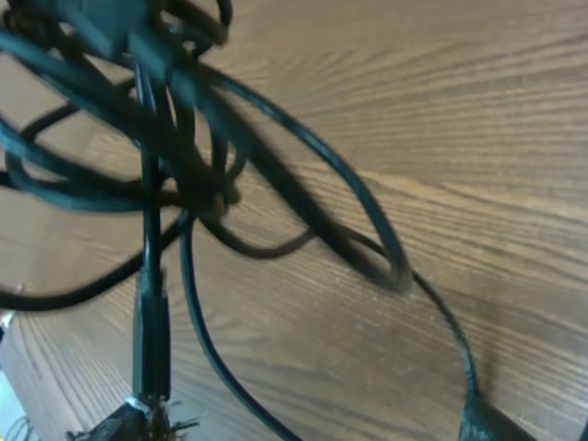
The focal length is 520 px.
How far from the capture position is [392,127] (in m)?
0.43

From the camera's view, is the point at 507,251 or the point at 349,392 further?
the point at 349,392

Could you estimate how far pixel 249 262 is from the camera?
0.50m

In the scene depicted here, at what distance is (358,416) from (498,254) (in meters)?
0.15

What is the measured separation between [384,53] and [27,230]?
0.74 meters

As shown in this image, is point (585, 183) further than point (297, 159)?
No

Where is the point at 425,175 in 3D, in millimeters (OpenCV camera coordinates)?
(100, -34, 388)

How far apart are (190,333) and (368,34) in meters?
0.34

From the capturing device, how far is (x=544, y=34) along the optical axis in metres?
0.36

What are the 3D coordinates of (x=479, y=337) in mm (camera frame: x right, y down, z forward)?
(116, 73, 314)

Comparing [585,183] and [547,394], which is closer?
[547,394]

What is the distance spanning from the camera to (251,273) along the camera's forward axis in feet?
1.62

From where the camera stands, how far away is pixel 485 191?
34.8cm

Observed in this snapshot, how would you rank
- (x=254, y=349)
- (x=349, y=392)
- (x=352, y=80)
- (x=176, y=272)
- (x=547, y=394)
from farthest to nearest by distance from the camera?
(x=176, y=272)
(x=352, y=80)
(x=254, y=349)
(x=349, y=392)
(x=547, y=394)

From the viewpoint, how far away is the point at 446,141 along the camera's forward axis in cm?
38.6

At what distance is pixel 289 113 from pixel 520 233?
11.41 inches

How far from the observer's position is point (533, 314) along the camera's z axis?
0.30 meters

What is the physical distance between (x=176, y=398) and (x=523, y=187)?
37.4 centimetres

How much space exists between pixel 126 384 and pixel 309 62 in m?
0.41

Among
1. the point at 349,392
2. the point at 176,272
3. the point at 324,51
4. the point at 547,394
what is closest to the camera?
the point at 547,394

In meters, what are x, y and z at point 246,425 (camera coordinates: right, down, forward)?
(-0.039, 0.171, 0.426)

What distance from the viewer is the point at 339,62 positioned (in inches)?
20.24

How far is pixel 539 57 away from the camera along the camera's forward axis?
355mm
